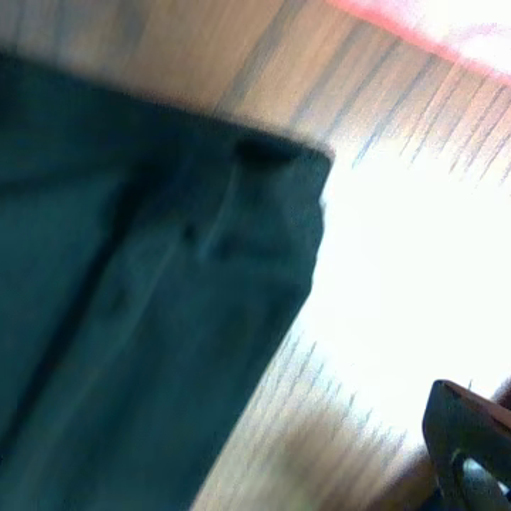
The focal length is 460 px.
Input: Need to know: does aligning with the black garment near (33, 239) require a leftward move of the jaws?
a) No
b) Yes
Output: b
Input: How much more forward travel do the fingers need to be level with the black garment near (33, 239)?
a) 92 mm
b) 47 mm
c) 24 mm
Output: a
